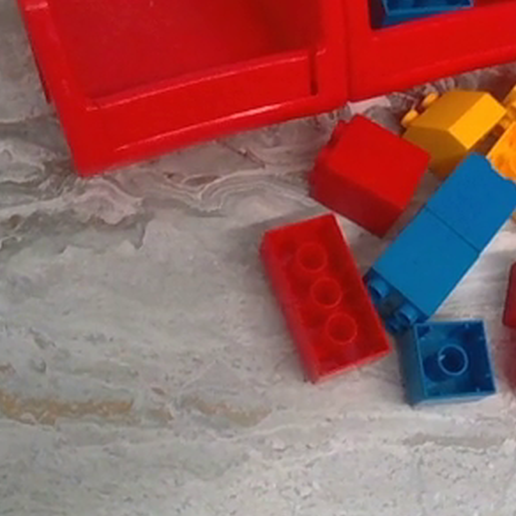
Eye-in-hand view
Query: If this photo were rotated 180 degrees, which side would the small blue lego at pixel x=426, y=262 be on, right or left?
Result: left
Query: Before grasping, the arm should get the small square blue brick at pixel x=478, y=200 into the image centre. Should the camera yaw left or right?
Result: right
Query: Would the small blue lego at pixel x=426, y=262 have to move rightward in the picture to reach its centre?
Result: no
